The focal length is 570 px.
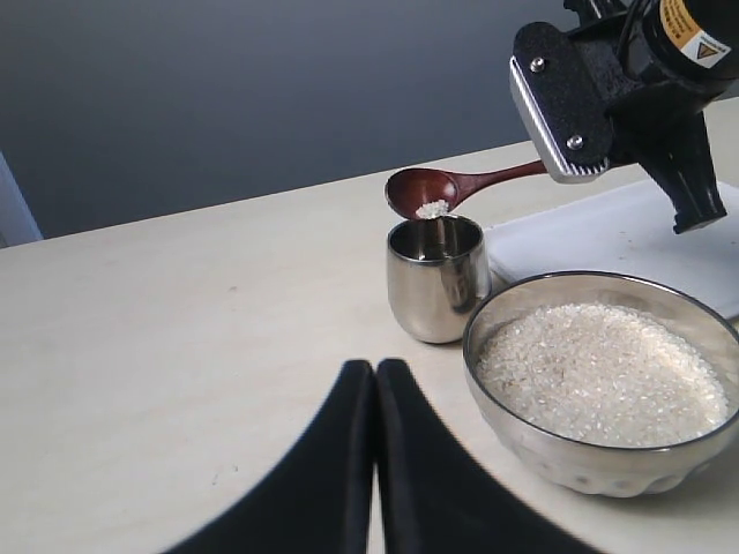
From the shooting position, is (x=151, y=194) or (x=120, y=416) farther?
(x=151, y=194)

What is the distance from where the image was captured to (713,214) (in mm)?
320

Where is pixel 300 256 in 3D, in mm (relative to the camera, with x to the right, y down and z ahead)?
(-69, 5, 582)

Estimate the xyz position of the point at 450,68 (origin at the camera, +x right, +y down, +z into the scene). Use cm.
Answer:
(14.4, -31.7, 98.7)

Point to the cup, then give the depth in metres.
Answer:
(437, 282), 0.394 metres

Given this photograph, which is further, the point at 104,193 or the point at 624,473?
the point at 104,193

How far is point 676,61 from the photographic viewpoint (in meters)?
0.272

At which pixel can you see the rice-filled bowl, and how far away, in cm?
(544, 449), 27.7 cm

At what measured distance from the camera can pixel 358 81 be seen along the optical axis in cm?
96.8

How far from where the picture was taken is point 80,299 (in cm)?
56.2

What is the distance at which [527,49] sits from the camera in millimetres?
300

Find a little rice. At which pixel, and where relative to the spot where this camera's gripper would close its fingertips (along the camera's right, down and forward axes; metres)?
(432, 209), offset (0.049, -0.065, 0.319)

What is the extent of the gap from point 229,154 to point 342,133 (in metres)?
0.201

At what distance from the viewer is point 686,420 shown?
1.006 feet

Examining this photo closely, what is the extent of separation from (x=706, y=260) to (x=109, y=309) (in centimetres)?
53.3

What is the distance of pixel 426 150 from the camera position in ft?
3.533

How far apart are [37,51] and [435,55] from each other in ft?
2.039

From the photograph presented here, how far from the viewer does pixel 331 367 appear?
42.5 cm

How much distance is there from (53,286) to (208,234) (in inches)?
6.41

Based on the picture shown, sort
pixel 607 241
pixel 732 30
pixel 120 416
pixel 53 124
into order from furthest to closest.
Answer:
pixel 53 124
pixel 607 241
pixel 120 416
pixel 732 30

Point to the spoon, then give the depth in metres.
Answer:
[445, 187], 0.451 metres
